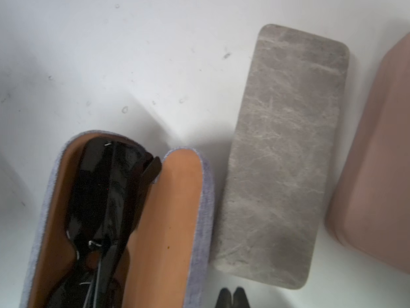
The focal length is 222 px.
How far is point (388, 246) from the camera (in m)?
0.15
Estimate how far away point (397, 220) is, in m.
0.15
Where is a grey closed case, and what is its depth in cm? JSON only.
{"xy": [282, 154], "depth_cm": 14.5}
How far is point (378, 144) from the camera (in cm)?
15.1
